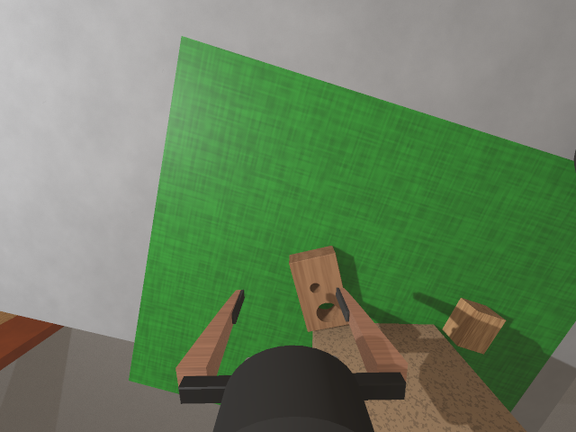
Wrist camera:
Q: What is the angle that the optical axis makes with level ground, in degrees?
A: 77
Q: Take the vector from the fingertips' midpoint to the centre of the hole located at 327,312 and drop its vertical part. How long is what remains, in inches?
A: 3
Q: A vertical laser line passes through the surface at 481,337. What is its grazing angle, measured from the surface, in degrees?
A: 90
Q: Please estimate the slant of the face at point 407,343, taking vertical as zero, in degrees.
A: 0
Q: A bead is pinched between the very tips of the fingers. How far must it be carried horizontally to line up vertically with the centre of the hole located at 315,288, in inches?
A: 2
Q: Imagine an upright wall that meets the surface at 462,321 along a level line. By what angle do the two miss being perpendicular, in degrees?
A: 90
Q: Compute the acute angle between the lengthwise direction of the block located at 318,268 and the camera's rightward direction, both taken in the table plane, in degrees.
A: 76
